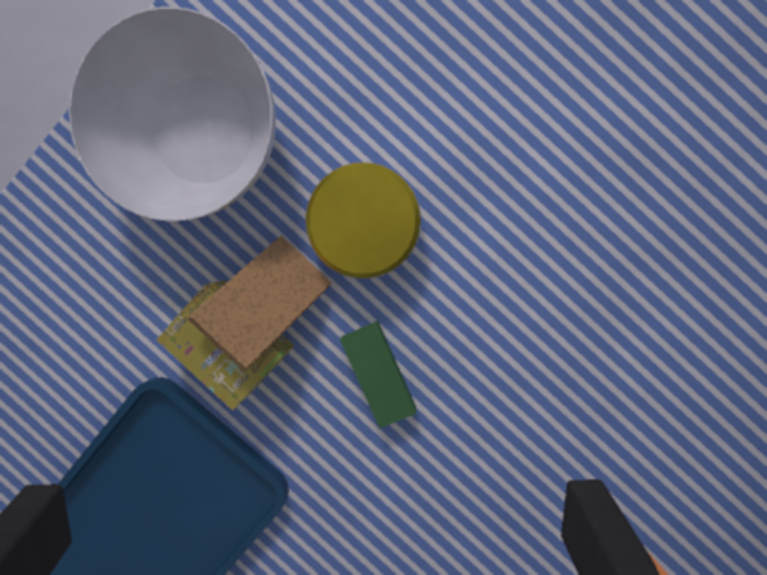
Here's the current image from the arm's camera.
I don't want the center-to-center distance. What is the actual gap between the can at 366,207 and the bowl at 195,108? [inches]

1.5 in.

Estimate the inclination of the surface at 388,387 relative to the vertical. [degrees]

90 deg.

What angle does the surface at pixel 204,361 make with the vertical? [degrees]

90 deg.

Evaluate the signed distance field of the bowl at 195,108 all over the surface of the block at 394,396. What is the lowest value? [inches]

5.1 in.

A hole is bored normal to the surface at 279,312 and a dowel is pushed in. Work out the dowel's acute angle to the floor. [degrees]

53 deg.

